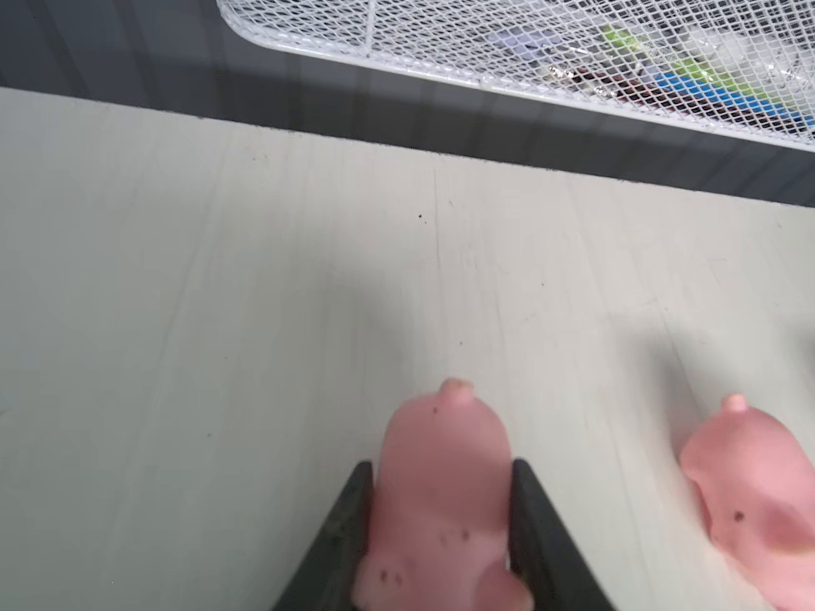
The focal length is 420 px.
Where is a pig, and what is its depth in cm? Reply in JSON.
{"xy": [779, 526], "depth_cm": 10.6}
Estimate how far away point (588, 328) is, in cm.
15.4
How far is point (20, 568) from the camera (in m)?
0.087
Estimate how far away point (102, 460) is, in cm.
10.0
